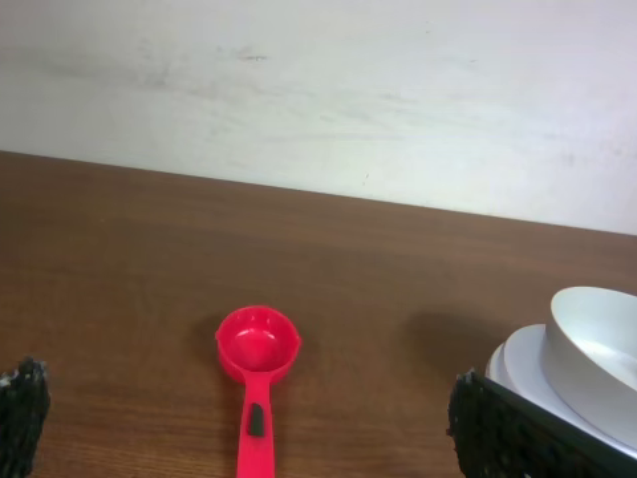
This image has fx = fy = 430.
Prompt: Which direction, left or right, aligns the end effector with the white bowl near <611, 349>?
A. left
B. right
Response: B

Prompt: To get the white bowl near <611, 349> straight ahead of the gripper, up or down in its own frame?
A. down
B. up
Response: A

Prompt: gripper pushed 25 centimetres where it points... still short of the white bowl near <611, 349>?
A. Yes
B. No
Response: B

